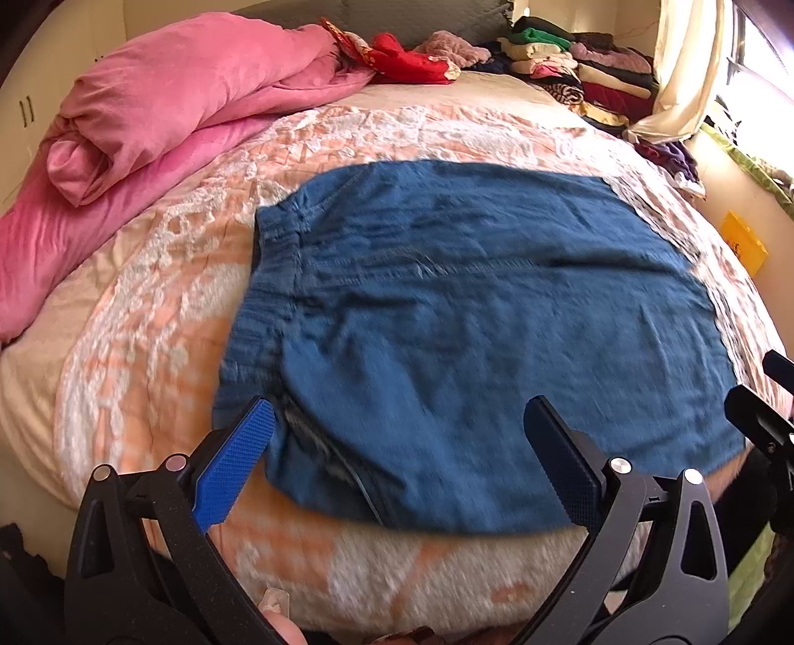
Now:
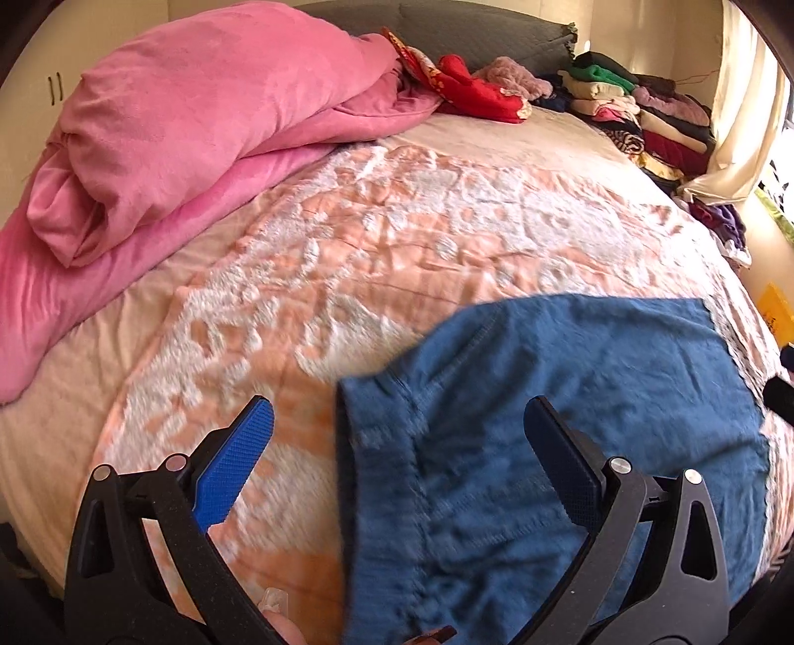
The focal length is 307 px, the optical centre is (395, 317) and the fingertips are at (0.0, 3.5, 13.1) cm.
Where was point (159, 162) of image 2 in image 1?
[150, 121]
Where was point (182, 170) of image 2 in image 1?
[164, 126]
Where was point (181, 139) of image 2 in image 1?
[163, 106]
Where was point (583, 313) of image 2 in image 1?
[446, 169]
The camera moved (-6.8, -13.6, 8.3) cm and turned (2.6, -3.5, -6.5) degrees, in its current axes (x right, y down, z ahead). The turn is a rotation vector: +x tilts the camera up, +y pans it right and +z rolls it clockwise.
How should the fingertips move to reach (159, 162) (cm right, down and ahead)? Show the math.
In image 1: (150, 121)
Lens distortion: too large to triangulate
Estimated depth ≈ 17.1 cm
Right of the camera ≈ -19.5 cm
Down from the camera ≈ -12.8 cm
From the fingertips = (right, down, depth) - fingertips = (-19.5, -12.8, 17.1) - (0.0, 3.5, 13.1) = (-19.5, -16.3, 4.0) cm
Between the fingers? no
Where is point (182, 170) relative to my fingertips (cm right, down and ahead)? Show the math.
In image 1: (164, 126)
Lens distortion: too large to triangulate
Estimated depth ≈ 19.7 cm
Right of the camera ≈ -18.7 cm
Down from the camera ≈ -12.8 cm
From the fingertips = (right, down, depth) - fingertips = (-18.7, -12.8, 19.7) - (0.0, 3.5, 13.1) = (-18.7, -16.3, 6.6) cm
Between the fingers? no
